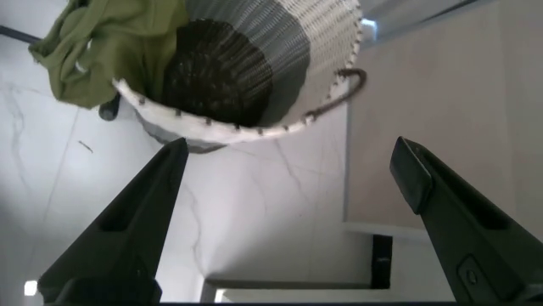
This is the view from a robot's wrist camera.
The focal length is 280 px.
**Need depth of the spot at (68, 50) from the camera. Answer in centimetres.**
Looks like 32.8 centimetres.

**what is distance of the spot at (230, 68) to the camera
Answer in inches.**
It's roughly 33.3 inches from the lens.

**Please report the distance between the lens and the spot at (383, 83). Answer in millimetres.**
Looks like 1110 millimetres.

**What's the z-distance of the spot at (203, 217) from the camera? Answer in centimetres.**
The spot at (203, 217) sits about 79.9 centimetres away.

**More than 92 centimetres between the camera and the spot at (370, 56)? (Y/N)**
Y.

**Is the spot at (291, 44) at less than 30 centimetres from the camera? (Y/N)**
N.

